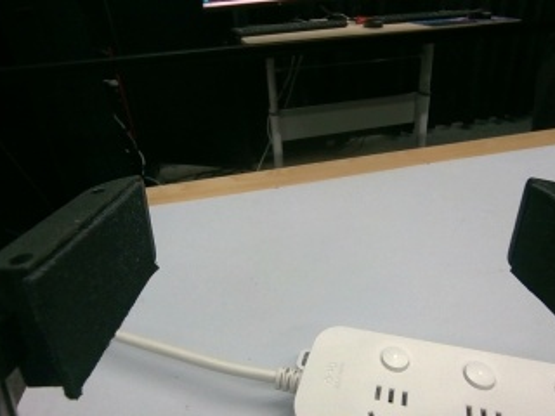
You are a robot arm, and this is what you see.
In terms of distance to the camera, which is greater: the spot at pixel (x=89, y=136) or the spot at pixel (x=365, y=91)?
The spot at pixel (x=365, y=91)
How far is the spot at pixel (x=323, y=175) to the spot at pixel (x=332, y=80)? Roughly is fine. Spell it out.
One hundred eighty-eight centimetres
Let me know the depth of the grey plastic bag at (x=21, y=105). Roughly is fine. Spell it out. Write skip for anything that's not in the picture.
skip
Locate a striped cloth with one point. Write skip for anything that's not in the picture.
skip
